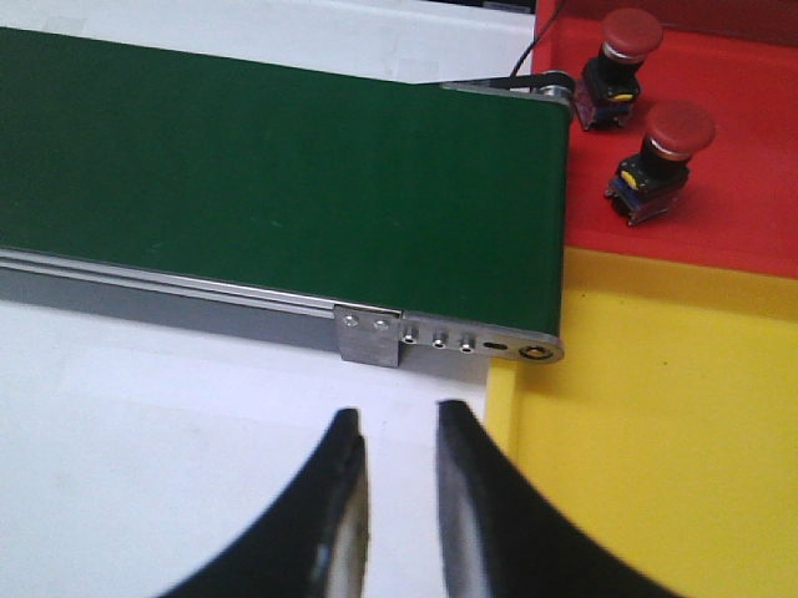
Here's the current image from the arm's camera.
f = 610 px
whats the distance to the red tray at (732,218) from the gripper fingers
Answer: 376 millimeters.
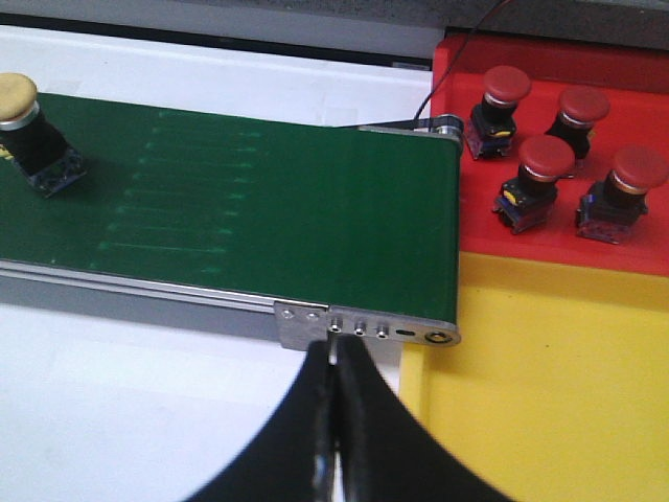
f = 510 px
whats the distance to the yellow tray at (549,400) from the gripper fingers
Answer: 278 millimeters.
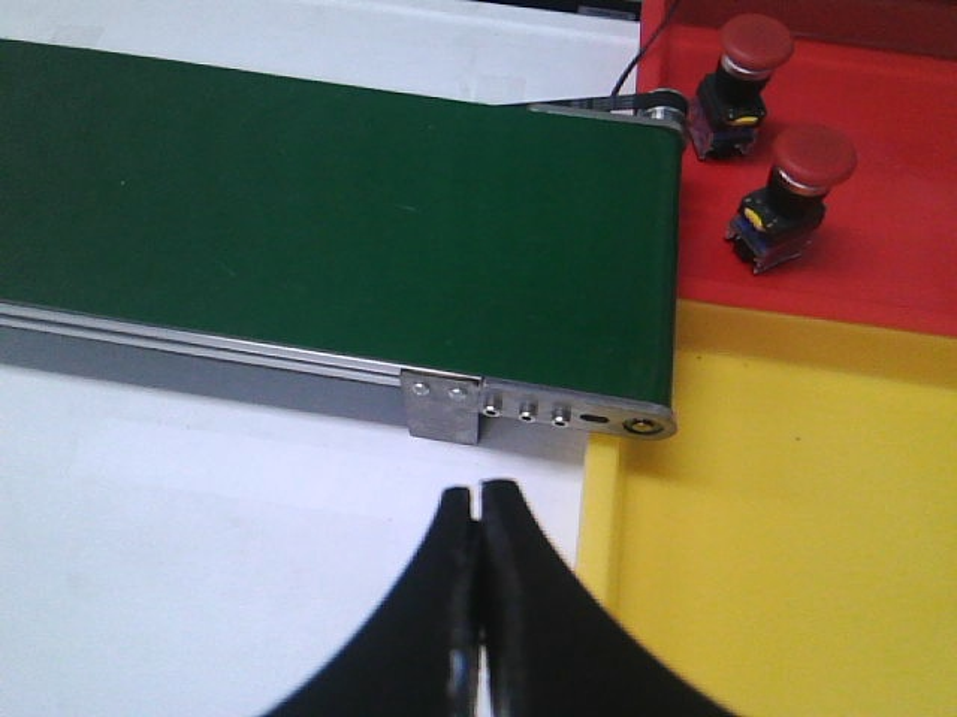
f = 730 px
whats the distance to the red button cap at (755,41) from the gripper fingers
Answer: 359 millimeters.
